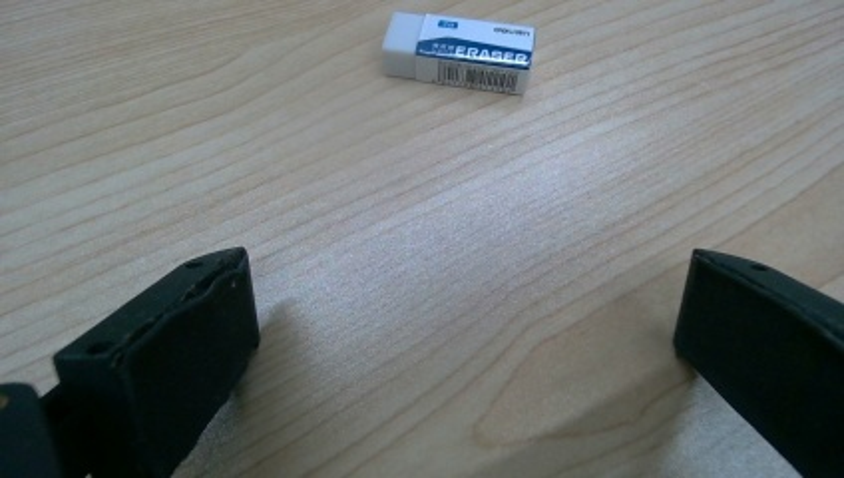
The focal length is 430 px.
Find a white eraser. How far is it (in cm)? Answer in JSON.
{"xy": [444, 50], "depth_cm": 12.1}
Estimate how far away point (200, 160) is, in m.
0.12
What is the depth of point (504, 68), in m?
0.12
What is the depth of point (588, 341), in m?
0.10
